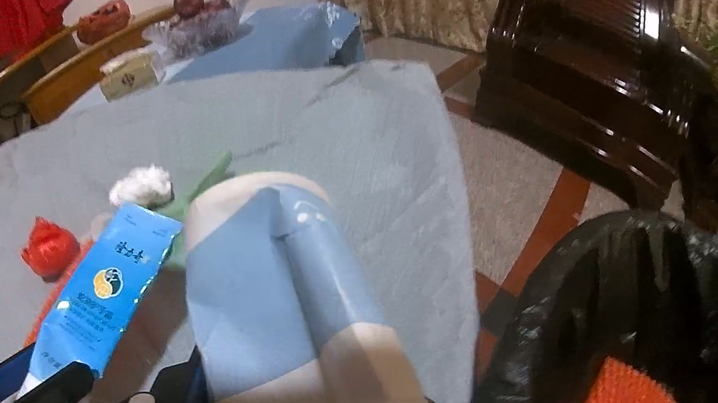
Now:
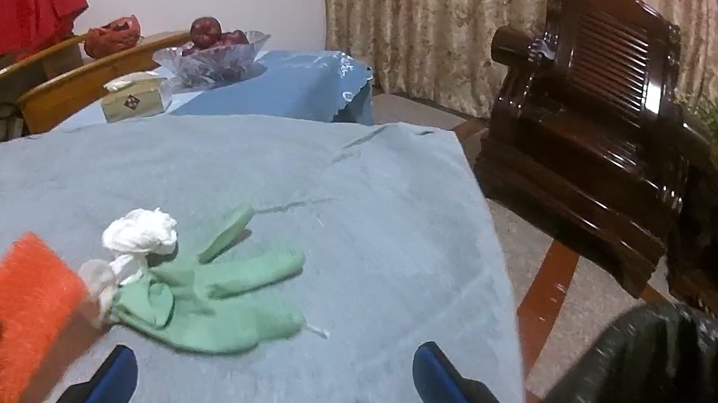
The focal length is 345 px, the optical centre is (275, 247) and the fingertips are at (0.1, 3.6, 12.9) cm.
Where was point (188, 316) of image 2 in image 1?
[182, 246]
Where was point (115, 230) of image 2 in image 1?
[118, 188]
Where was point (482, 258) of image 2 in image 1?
[439, 171]
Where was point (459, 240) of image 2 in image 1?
[420, 157]
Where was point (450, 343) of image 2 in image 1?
[405, 246]
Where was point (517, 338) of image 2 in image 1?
[469, 239]
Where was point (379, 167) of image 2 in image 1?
[352, 102]
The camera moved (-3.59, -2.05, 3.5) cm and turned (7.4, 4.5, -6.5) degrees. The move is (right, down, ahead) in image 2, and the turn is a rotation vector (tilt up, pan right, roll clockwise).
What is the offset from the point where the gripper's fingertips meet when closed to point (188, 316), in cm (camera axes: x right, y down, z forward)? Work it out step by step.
In image 1: (182, 246)
Lens distortion: small
Corrected for the turn = (182, 246) rotated by (-7.4, -4.5, 6.5) degrees = (150, 279)
Disparity in x = 150 - 188 = -38 px
Pixels from centre = 150 - 275 = -125 px
Depth = (focal length * move right - pixels from centre * move ahead) / disparity = (345 * (-3.59) - (-125) * 3.5) / (-38) = (-1238.55 - (-437.5)) / (-38) = -801.05 / (-38) = 21.1 cm
Right of the camera ≈ -5.5 cm
Down from the camera ≈ 4.4 cm
Offset = (right, down, depth) - fingertips = (-5.5, 4.4, 21.1) - (0.1, 3.6, 12.9) = (-5.6, 0.8, 8.2) cm
If I closed now, would that point be between the fingertips? no
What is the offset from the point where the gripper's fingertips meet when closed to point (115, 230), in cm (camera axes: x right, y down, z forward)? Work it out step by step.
In image 1: (118, 188)
Lens distortion: too large to triangulate
Depth by eye ≈ 24.4 cm
Right of the camera ≈ -12.2 cm
Down from the camera ≈ -1.3 cm
Offset = (right, down, depth) - fingertips = (-12.2, -1.3, 24.4) - (0.1, 3.6, 12.9) = (-12.3, -4.9, 11.5) cm
If I closed now, would that point be between the fingertips? no
